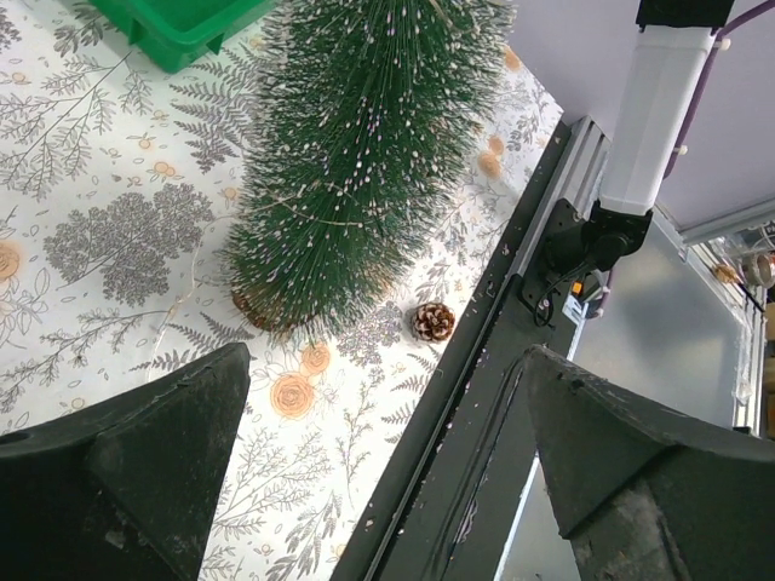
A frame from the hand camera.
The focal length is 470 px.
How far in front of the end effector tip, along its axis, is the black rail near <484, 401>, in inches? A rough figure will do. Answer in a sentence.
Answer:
The axial distance from the jaws to the black rail near <484, 401> is 7 in.
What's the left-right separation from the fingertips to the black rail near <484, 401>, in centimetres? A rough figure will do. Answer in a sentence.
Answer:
Relative to the jaws, the side-to-side position of the black rail near <484, 401> is 11 cm to the right.
